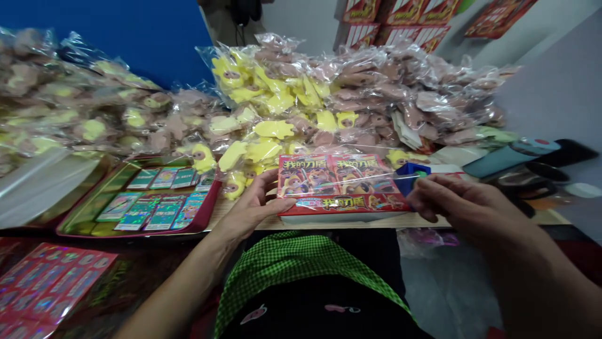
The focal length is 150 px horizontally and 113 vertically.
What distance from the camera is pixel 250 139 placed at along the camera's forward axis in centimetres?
44.0

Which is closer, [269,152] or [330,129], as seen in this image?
[269,152]

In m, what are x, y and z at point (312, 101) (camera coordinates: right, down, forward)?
(0.047, -0.254, 0.411)

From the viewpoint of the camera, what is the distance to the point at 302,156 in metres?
0.299

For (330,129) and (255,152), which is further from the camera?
(330,129)

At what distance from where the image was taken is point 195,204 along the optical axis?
0.361m

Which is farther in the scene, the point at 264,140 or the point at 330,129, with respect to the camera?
the point at 330,129

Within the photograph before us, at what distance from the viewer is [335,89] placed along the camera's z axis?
1.567 ft

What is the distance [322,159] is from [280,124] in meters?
0.192

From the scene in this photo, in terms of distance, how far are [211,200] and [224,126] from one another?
26.2cm

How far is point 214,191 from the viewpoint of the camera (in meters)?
0.364

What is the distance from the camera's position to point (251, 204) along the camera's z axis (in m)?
0.227

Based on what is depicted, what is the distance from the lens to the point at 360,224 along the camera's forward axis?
352 millimetres

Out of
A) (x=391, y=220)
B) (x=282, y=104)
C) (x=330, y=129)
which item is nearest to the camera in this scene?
(x=391, y=220)

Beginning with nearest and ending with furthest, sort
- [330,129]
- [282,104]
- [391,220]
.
[391,220] < [282,104] < [330,129]

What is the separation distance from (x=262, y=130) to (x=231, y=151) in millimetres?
109

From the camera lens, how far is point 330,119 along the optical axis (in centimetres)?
46.6

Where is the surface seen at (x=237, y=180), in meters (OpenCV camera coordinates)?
(-0.158, 0.036, 0.401)

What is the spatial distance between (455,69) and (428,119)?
26.1cm

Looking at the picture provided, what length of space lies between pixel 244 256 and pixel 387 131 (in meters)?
0.686

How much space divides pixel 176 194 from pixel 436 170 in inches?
30.84

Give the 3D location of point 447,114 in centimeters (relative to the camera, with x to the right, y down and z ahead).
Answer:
(44.1, -21.3, 42.9)

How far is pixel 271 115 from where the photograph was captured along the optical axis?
0.401 metres
